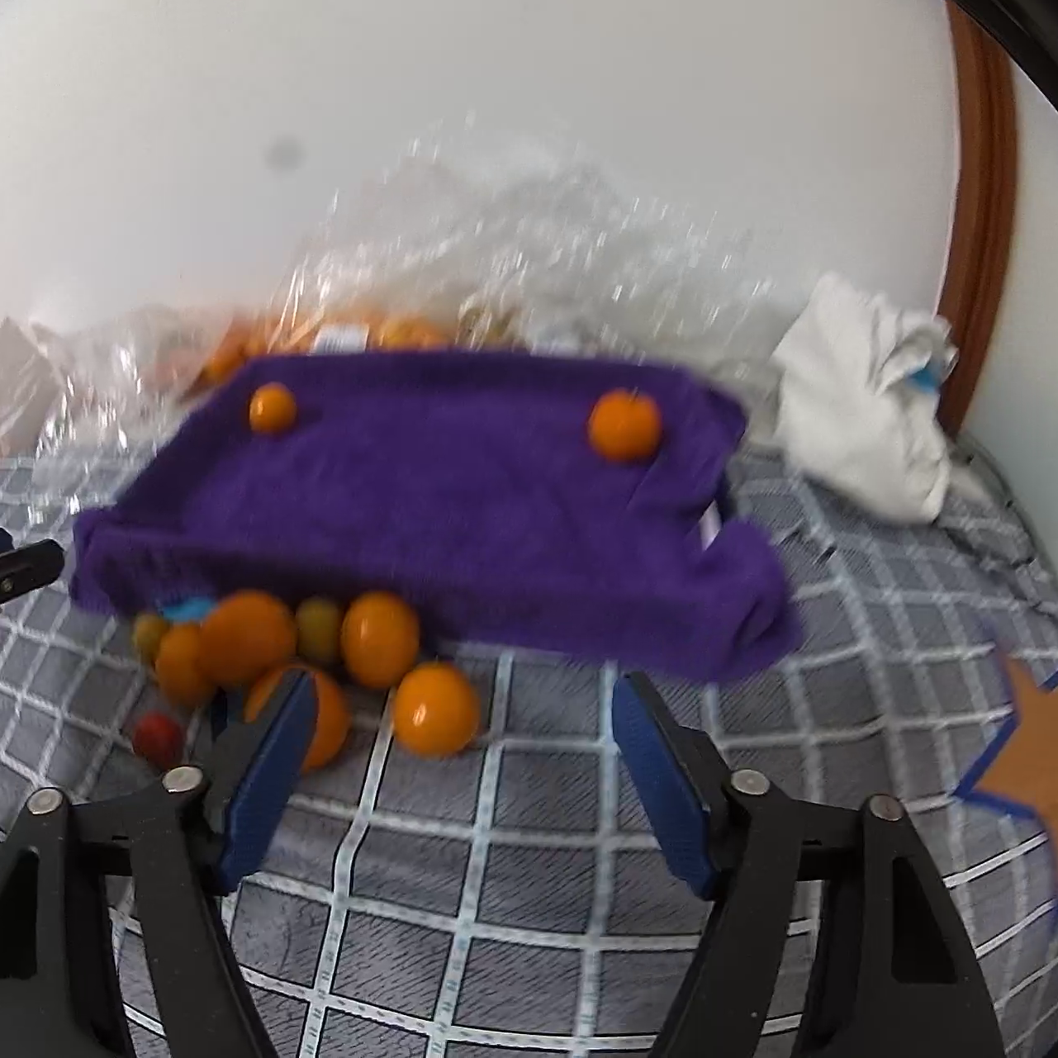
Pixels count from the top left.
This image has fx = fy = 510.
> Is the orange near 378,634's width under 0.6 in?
No
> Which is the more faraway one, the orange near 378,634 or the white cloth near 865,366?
white cloth
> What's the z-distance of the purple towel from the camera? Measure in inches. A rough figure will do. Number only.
11
